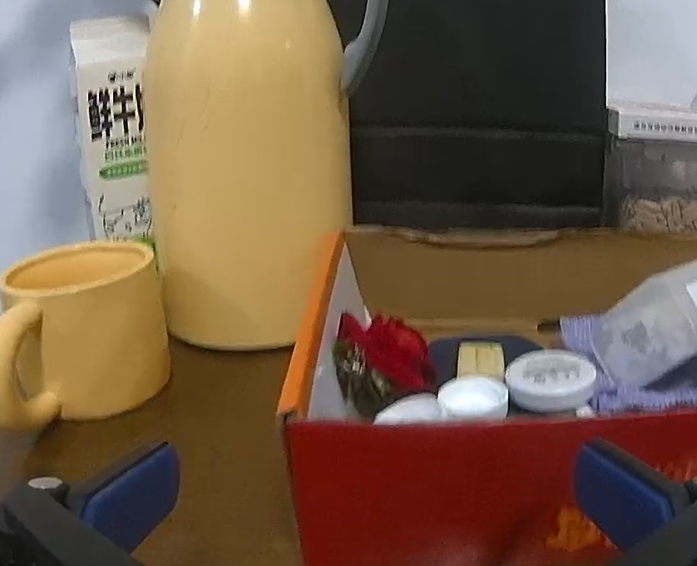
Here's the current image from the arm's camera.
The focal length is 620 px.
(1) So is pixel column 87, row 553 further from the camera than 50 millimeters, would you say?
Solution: yes
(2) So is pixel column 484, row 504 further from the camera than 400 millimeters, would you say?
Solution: no
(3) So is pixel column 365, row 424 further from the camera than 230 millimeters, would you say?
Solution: no
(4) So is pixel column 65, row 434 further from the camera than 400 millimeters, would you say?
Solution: no
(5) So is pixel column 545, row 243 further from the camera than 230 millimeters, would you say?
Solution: yes
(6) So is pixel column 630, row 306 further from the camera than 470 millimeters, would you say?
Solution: no
